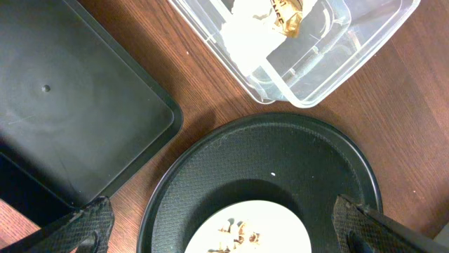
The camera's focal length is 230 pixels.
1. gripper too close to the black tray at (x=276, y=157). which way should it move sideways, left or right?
Left.
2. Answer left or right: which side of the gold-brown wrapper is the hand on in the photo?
Left.
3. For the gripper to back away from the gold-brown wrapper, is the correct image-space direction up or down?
Down.
